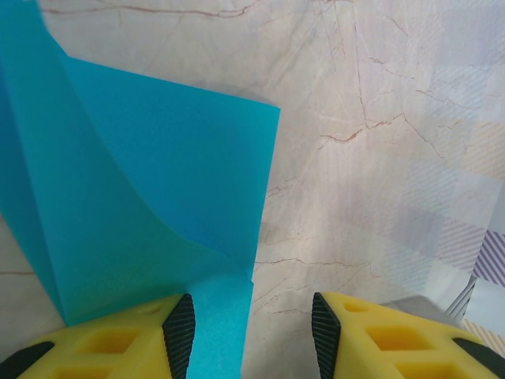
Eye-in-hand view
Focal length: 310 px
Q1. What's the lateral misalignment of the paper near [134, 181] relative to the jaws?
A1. Left by 2.6 centimeters

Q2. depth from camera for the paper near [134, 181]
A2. 7.0 centimeters

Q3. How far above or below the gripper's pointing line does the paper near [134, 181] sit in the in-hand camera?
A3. Up by 4.3 centimeters

